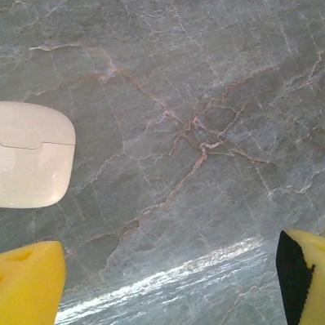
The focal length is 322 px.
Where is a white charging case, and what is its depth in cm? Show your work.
Location: (17, 154)
Endpoints: (10, 207), (22, 102)
Apparent span = √((22 − 10)² + (207 − 102)²) = 106 px
Actual span ≈ 4.5 cm
Distance = focal length × actual span ÷ apparent span = 322 × 4.5 ÷ 106 = 13.7 cm
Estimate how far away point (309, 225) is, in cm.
20.7
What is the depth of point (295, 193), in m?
0.204
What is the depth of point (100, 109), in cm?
16.4
